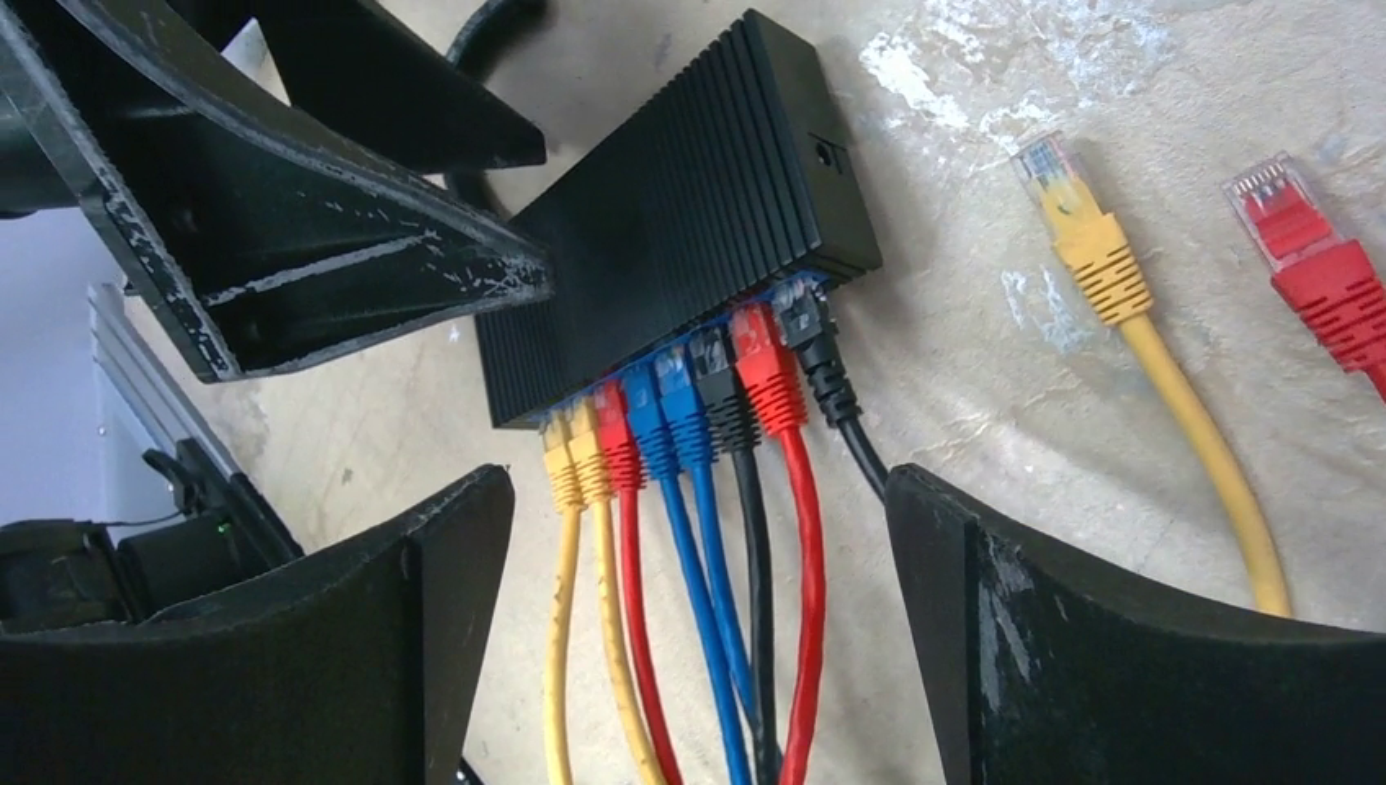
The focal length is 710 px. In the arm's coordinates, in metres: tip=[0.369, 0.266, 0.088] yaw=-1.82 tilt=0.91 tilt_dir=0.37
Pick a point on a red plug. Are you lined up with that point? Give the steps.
Red plug: at (767, 368)
Spot straight below the gripper: (800, 487)
Error right in the picture ~ -0.007 m
Error up in the picture ~ 0.030 m
Picture right, in the arm's axes = (cos(yaw), sin(yaw)) = (cos(-1.82), sin(-1.82)) = (-0.247, -0.969)
Picture up, in the arm's axes = (-sin(yaw), cos(yaw)) = (0.969, -0.247)
Move = error right * picture right + error up * picture up = -0.007 * (-0.247, -0.969) + 0.030 * (0.969, -0.247) = (0.031, -0.001) m
Goal = tip + move = (0.369, 0.266) + (0.031, -0.001) = (0.400, 0.265) m
Length of the move = sqrt(0.031**2 + (-0.001)**2) = 0.031 m
Lined up (within 0.02 m)? 0.031 >= 0.02, so no
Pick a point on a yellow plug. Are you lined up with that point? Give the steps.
Yellow plug: at (1089, 237)
Spot straight below the gripper: (800, 487)
Error right in the picture ~ 0.062 m
Error up in the picture ~ 0.060 m
Picture right, in the arm's axes = (cos(yaw), sin(yaw)) = (cos(-1.82), sin(-1.82)) = (-0.247, -0.969)
Picture up, in the arm's axes = (-sin(yaw), cos(yaw)) = (0.969, -0.247)
Move = error right * picture right + error up * picture up = 0.062 * (-0.247, -0.969) + 0.060 * (0.969, -0.247) = (0.043, -0.075) m
Goal = tip + move = (0.369, 0.266) + (0.043, -0.075) = (0.412, 0.191) m
Length of the move = sqrt(0.043**2 + (-0.075)**2) = 0.086 m
Lined up (within 0.02 m)? 0.086 >= 0.02, so no
